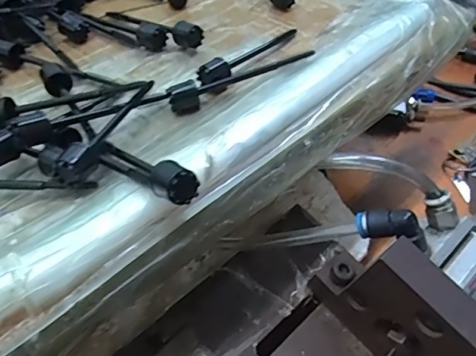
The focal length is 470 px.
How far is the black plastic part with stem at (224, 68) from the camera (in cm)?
28.9
